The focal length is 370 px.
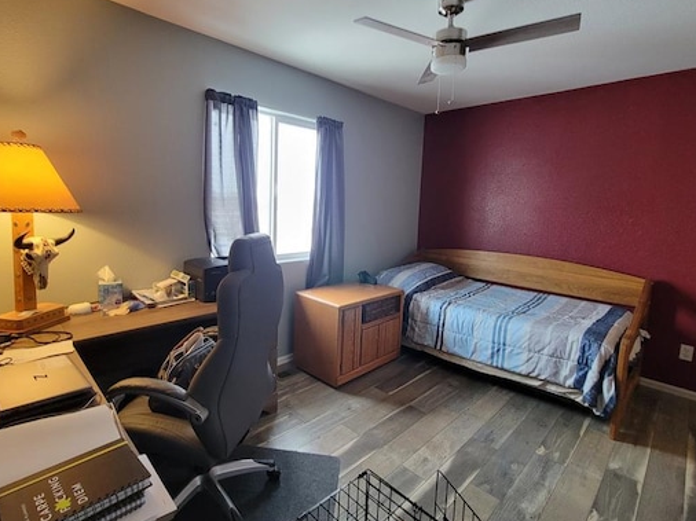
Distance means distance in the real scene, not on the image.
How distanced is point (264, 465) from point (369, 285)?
6.05 feet

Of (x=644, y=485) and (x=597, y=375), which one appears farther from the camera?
(x=597, y=375)

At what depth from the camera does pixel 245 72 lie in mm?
2492

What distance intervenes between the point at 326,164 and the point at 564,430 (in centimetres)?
251

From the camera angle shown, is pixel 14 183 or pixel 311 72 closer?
pixel 14 183

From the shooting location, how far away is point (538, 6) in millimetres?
1932

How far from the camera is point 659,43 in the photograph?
2.34 metres

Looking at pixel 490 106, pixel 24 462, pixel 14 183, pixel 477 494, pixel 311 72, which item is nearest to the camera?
pixel 24 462

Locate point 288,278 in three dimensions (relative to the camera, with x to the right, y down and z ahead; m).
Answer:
(-0.50, 0.14, 3.04)

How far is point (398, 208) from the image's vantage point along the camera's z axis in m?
4.07

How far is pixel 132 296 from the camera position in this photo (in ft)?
6.94

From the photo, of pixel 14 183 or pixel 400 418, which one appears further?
pixel 400 418

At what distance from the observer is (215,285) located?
2188 mm

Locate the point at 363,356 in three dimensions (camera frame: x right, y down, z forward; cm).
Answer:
(11, 76, 300)

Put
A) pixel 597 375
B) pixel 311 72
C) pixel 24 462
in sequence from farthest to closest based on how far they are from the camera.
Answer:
pixel 311 72 > pixel 597 375 > pixel 24 462

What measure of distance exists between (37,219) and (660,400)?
4.21m

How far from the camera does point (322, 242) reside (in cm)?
316

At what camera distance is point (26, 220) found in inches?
63.2

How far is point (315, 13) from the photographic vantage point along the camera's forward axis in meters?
1.98

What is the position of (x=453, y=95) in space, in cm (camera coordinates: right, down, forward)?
(98, -156, 347)

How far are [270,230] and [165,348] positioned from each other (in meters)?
1.15

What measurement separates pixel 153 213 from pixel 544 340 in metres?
2.69

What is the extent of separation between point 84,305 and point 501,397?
278 cm
